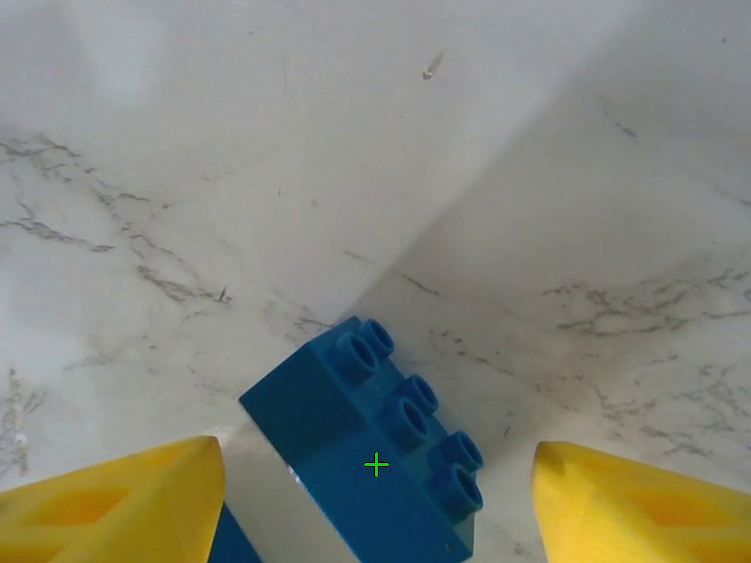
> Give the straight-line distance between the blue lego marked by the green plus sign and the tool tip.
I estimate 1.2cm.
